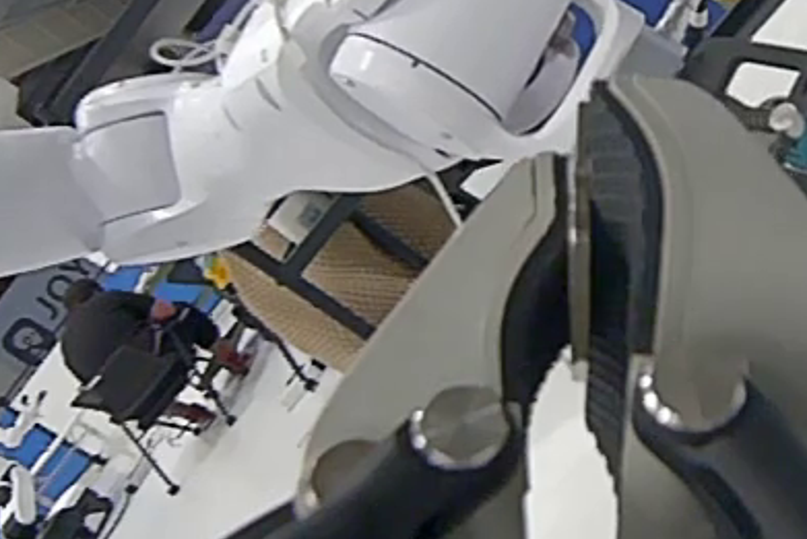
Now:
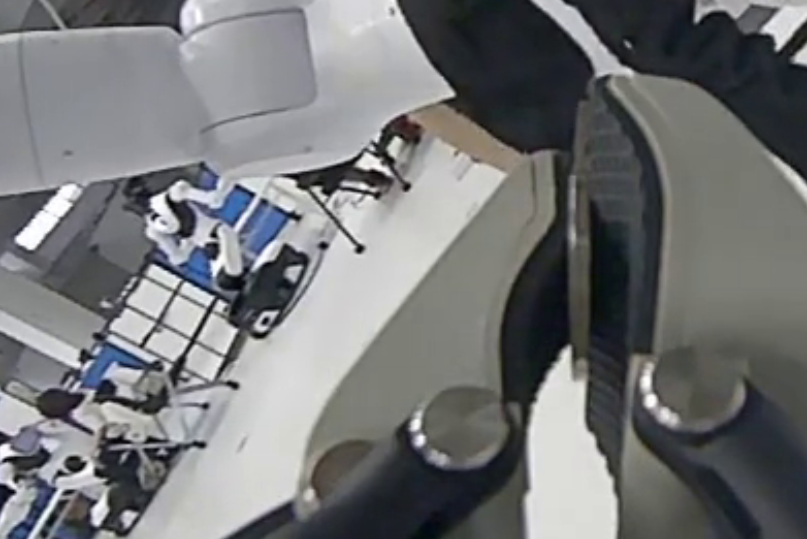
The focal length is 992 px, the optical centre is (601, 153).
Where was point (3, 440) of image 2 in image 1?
out of view
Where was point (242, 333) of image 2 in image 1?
out of view
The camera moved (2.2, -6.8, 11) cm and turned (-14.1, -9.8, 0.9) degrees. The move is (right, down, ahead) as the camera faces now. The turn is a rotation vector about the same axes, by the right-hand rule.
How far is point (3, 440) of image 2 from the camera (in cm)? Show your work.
Match in image 1: out of view, so can't triangulate
Depth by eye ≈ 509.6 cm
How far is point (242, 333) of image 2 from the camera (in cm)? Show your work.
Match in image 1: out of view, so can't triangulate
Depth by eye ≈ 566.2 cm
